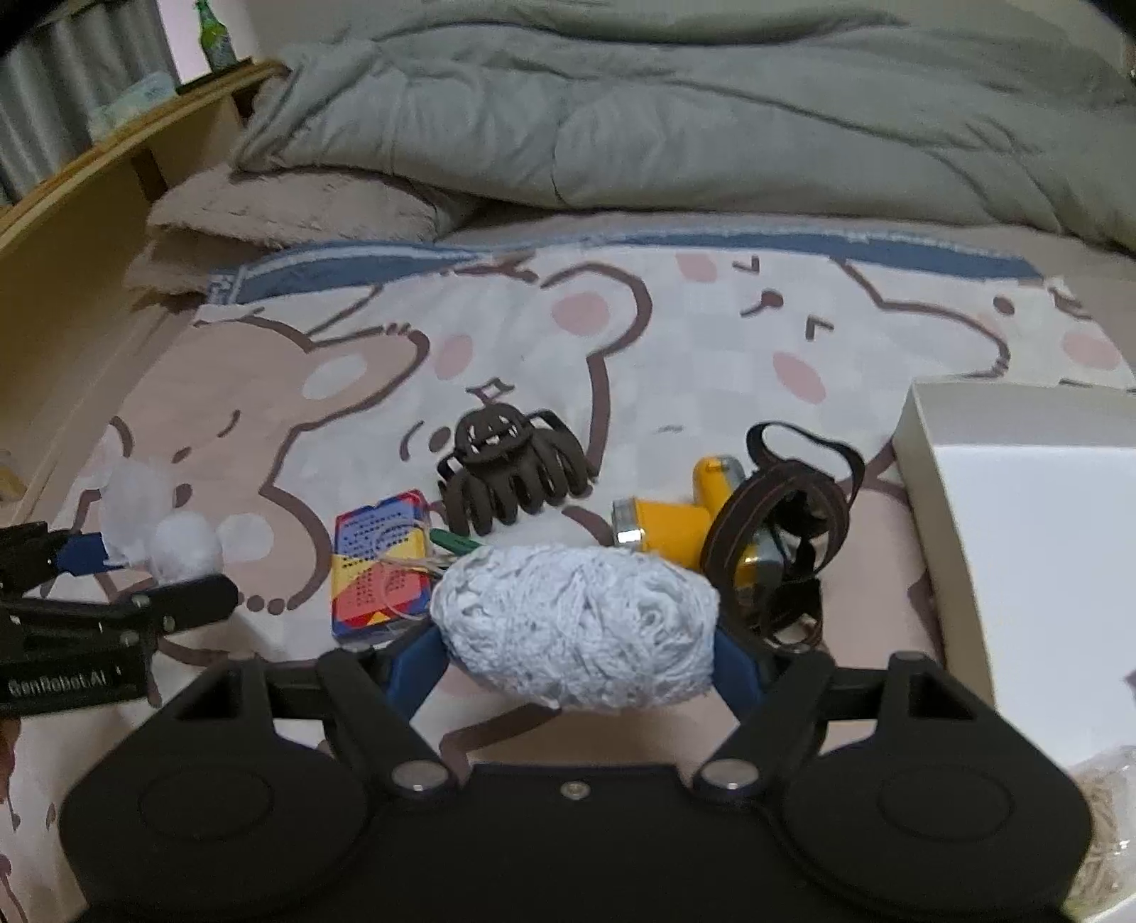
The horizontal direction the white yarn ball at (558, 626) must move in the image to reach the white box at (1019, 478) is right.
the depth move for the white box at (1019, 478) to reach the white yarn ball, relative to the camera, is closer
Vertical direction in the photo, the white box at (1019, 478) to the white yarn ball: down.
